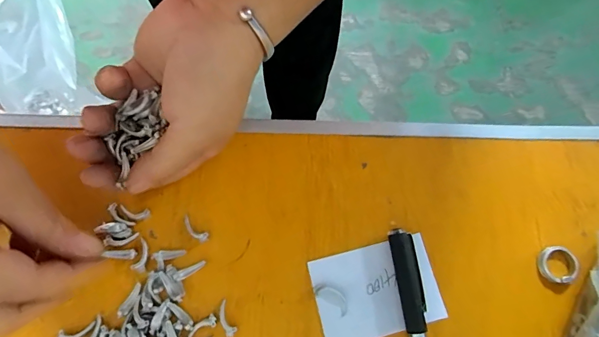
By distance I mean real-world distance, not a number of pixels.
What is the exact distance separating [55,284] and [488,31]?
48.59 inches

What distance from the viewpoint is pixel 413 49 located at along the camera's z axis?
3.541 ft

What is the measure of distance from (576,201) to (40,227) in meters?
0.307

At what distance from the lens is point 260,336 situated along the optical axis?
0.221 metres

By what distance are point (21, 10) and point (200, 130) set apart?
2.517 ft

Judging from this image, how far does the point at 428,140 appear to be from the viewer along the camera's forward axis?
25.2cm

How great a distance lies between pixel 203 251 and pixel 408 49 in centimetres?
100.6

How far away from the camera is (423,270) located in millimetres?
226

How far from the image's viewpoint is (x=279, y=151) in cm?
25.1

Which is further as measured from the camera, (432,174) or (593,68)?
(593,68)

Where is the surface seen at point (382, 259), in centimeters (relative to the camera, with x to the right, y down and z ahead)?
(5.1, 5.6, 23.1)

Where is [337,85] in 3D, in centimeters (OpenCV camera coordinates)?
(10.3, -22.6, 103.5)

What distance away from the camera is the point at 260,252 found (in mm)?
235

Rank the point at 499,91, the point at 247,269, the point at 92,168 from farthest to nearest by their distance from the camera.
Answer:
1. the point at 499,91
2. the point at 247,269
3. the point at 92,168

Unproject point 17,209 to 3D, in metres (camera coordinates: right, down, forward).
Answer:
(-0.133, 0.019, 0.178)

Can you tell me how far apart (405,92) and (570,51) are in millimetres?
501

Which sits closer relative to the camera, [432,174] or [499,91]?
[432,174]

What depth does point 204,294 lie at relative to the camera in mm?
228

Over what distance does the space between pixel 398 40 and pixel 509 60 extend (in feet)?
1.029

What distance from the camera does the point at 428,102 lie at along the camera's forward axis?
102.6 cm

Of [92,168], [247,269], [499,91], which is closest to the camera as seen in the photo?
[92,168]

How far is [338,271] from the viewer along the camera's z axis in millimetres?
231
